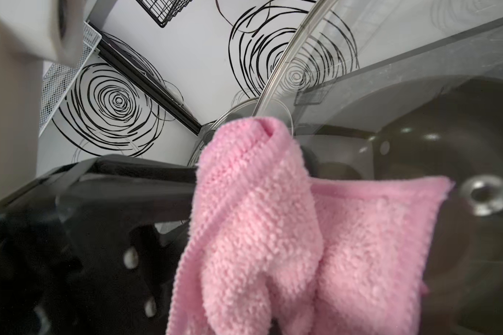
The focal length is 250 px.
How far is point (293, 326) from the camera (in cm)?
8.3
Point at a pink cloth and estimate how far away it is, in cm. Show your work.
Position in the image: (306, 251)
Opposite edges: (183, 253), (419, 308)
Size in pixels = sqrt((419 - 183)^2 + (308 - 253)^2) = 242 px
Real size ≈ 7.8 cm
Distance from the camera = focal length * real size / size in pixels = 250 * 7.8 / 242 = 8.1 cm
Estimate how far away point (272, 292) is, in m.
0.08
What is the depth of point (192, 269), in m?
0.08
